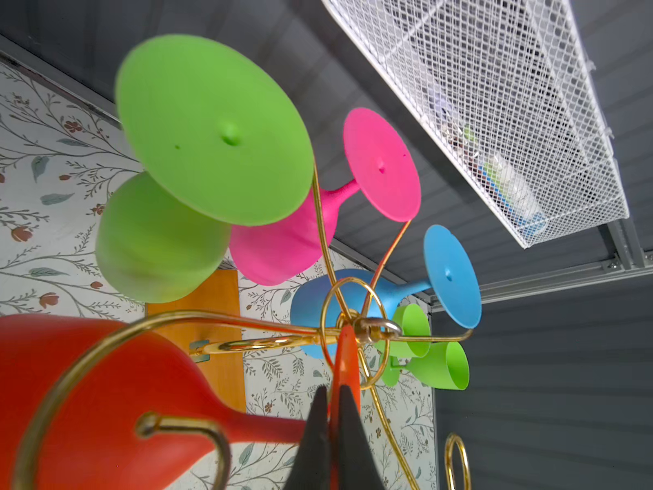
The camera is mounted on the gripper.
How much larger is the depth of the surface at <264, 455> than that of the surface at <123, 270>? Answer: About 23.2 centimetres
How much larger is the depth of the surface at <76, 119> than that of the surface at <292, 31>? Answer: About 5.5 centimetres
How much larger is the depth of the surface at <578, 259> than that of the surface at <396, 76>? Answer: About 39.6 centimetres
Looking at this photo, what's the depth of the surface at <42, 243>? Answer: About 31.4 centimetres
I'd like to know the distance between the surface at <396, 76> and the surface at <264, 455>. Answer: About 47.4 centimetres
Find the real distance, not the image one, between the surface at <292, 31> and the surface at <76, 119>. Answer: About 30.6 centimetres
